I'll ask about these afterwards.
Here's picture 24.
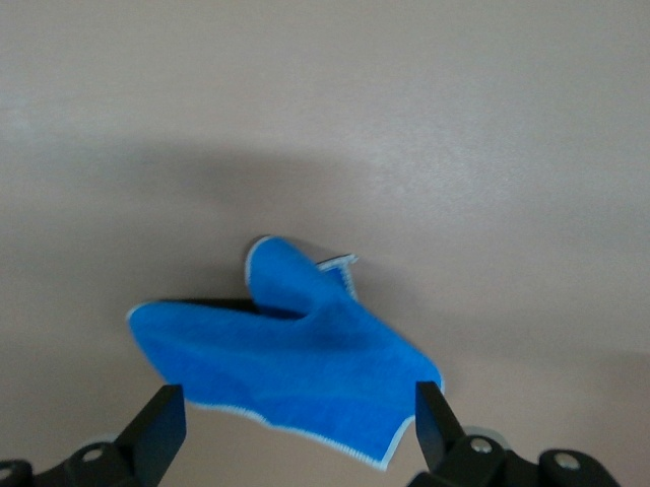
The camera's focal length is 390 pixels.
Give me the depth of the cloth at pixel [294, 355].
I'd estimate 10.3 in.

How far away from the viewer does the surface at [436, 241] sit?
10.8 in.

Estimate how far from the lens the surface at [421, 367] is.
It's roughly 10.8 in from the lens.

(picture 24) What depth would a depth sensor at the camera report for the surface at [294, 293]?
That's 10.0 in.

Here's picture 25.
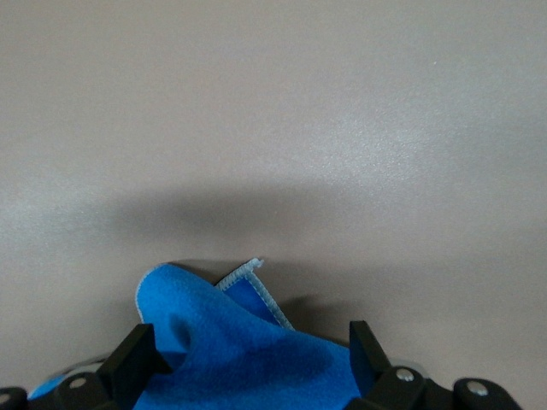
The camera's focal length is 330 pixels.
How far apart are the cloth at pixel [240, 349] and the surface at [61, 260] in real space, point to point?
I'd say 5.1 in.

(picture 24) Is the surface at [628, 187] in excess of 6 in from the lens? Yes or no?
yes

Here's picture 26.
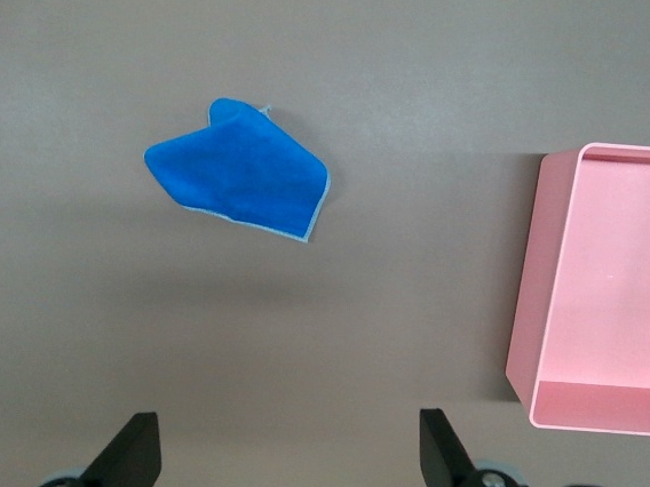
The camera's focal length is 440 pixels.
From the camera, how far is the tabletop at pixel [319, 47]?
About 20.5 in.

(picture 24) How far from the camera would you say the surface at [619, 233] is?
I'd estimate 10.7 in.

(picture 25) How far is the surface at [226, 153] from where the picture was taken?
Depth: 7.5 in.

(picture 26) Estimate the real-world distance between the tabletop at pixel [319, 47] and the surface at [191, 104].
I'd say 6.6 in.

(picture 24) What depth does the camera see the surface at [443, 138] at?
About 10.2 in.

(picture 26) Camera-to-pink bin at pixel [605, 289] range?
The pink bin at pixel [605, 289] sits about 22.3 in away.

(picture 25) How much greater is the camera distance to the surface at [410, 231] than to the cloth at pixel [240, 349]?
by 1.3 in

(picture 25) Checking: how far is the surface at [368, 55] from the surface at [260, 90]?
Somewhere around 2.5 in.

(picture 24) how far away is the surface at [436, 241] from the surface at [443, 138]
Just about 2.7 in.

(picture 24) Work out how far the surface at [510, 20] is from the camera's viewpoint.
Around 9.6 in.

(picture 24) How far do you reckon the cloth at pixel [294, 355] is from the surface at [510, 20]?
roughly 10.0 in

